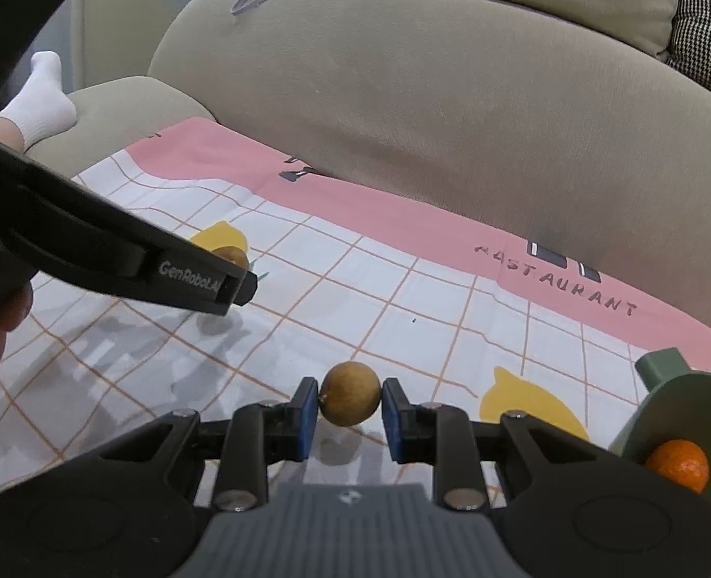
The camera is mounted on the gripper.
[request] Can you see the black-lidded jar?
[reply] No.
[request] Can you see a matching brown fruit?
[reply] Yes.
[request] How far is the point at column 224, row 344 from where the picture was taken? Roughly is fine.
[reply] Roughly 21 centimetres.
[request] Need depth of the point at column 405, row 88 from the camera. Roughly is fine.
[reply] Roughly 40 centimetres.
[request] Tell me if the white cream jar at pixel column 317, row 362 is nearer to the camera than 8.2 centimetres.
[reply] No white cream jar in this image.
